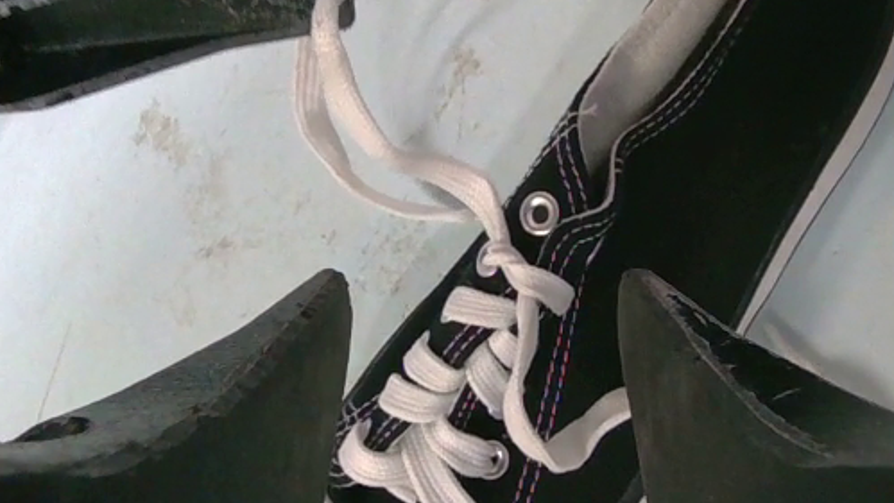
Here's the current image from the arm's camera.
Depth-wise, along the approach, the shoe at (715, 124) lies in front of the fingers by 1.8 inches.
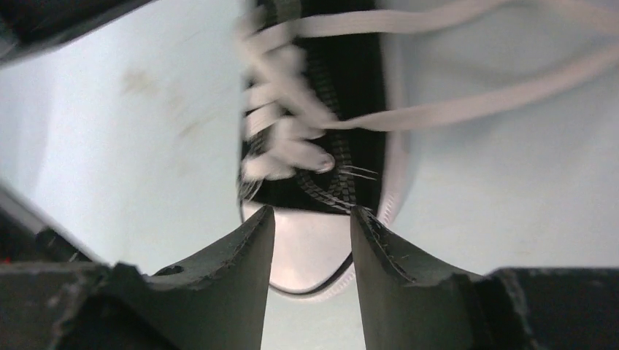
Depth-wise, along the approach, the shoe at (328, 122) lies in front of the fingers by 1.8 inches.
